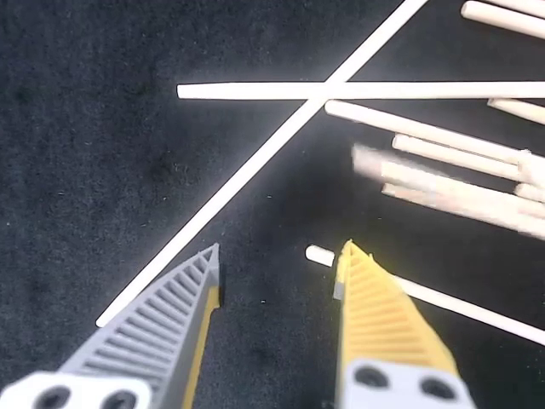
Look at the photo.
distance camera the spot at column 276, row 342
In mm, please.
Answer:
~166 millimeters
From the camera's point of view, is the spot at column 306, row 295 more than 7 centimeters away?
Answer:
Yep
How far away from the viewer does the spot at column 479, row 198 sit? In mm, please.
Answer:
~154 millimeters
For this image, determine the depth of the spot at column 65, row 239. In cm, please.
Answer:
~16.0 centimeters
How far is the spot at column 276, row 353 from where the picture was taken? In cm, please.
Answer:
~16.7 centimeters
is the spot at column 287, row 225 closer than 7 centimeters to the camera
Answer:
Nope
